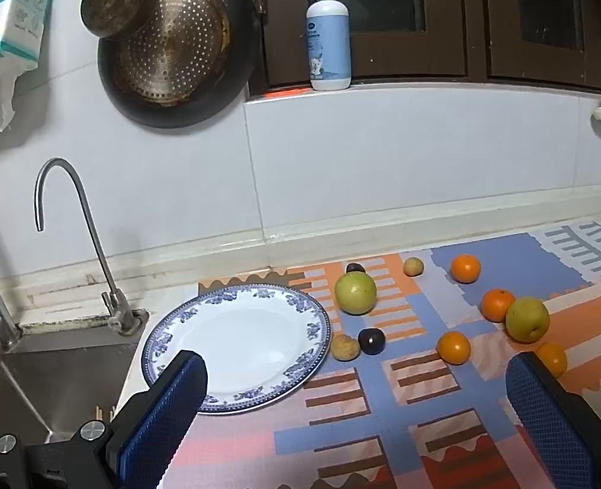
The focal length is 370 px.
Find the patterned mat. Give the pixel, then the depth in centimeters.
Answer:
(408, 447), 24.5 centimeters

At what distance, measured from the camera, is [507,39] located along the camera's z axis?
0.49 meters

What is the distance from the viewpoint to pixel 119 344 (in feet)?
1.48

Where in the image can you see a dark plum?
(355, 268)

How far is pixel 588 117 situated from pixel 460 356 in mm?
552

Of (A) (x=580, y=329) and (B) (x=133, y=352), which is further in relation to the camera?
(B) (x=133, y=352)

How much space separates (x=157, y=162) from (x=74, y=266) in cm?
23.9

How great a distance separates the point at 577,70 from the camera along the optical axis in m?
0.52

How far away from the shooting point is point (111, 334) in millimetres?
470

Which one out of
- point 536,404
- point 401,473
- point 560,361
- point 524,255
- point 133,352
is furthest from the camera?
point 524,255

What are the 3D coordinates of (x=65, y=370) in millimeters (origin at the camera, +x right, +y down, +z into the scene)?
(-339, 170, 414)

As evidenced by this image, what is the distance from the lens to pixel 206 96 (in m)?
0.42

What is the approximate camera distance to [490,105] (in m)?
0.48

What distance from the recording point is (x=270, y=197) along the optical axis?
1.710ft

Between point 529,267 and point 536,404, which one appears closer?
point 536,404

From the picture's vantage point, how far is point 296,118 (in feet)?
1.56

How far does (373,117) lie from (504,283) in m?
0.29

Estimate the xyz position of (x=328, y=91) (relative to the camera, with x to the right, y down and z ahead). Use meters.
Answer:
(0.034, -0.210, 0.469)

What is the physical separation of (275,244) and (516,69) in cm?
52.4
